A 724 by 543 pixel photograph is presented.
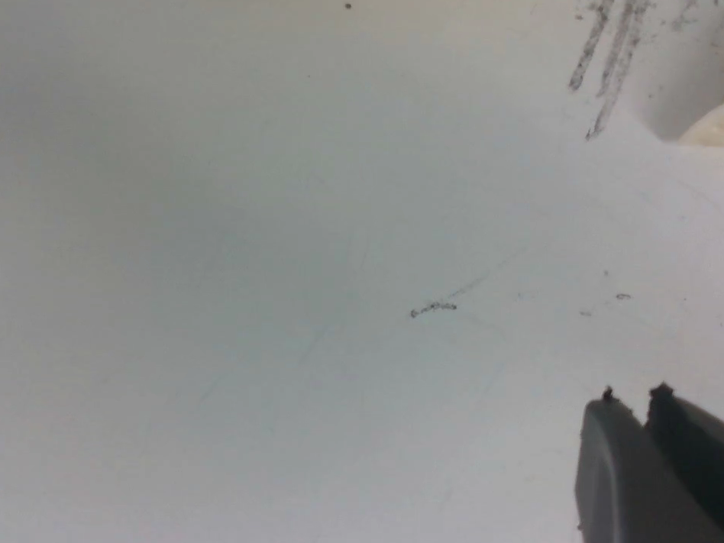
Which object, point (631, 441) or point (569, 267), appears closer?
point (631, 441)

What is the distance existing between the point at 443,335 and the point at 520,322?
2.5 cm

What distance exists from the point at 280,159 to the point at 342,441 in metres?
0.105

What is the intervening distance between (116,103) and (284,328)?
0.119 m

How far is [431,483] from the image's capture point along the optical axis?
209 mm

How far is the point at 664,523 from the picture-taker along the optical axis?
0.082 meters

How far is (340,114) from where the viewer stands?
0.841ft

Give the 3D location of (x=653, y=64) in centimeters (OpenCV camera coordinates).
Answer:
(10.0, -7.1, 24.2)

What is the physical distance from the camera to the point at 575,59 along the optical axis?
248mm

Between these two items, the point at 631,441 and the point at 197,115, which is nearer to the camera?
the point at 631,441

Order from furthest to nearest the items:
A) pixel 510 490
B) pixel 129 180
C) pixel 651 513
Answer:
pixel 129 180 > pixel 510 490 > pixel 651 513

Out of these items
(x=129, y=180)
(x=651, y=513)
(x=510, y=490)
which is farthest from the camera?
(x=129, y=180)

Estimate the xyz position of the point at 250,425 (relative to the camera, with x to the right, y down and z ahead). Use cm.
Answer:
(-3.6, 5.0, 22.4)

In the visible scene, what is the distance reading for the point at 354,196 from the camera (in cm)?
24.5

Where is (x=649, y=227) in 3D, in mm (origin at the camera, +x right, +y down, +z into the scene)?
(92, -14, 224)

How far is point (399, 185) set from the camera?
0.243m

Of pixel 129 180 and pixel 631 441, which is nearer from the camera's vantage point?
pixel 631 441

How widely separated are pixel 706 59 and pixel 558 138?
0.184 feet

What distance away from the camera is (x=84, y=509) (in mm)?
224

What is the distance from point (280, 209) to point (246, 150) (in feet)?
0.095

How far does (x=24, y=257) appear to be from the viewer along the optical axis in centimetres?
25.9

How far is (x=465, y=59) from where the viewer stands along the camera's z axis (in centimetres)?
25.5

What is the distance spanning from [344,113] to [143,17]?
99 mm
